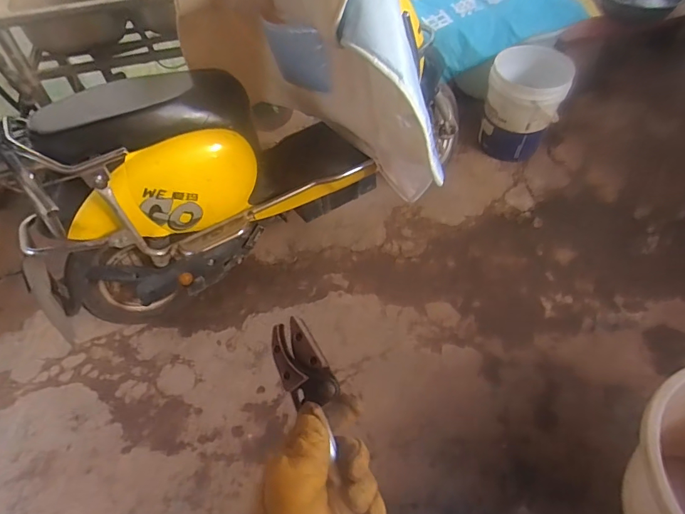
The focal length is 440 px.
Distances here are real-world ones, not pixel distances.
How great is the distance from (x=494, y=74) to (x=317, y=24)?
829 millimetres

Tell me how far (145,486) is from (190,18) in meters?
1.28

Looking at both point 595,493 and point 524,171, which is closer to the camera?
point 595,493

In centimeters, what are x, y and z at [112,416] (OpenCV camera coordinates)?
(-68.8, 47.7, 132.0)

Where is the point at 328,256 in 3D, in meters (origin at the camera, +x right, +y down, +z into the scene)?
(-0.049, -0.003, 1.562)

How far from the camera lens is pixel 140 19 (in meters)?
1.59

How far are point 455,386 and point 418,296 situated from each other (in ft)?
1.07

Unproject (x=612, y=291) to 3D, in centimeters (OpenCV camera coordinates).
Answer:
(86.6, 11.0, 141.5)

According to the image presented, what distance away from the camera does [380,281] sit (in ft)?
5.10

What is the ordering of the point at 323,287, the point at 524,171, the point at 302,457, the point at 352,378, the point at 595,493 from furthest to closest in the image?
the point at 524,171, the point at 323,287, the point at 352,378, the point at 595,493, the point at 302,457

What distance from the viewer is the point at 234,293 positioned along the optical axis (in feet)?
5.16

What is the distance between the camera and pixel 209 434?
1.27m

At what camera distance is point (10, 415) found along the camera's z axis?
4.339ft

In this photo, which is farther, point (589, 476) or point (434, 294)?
point (434, 294)

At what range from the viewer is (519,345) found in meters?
1.38

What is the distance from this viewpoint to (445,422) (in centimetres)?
122.4

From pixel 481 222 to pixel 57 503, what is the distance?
5.154ft

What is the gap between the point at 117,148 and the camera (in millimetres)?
1047

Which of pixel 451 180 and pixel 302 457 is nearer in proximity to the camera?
pixel 302 457

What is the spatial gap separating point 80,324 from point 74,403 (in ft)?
0.84

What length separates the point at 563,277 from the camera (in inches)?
57.14

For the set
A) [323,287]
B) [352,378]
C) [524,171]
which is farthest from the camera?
[524,171]

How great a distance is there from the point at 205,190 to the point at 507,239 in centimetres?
102.9
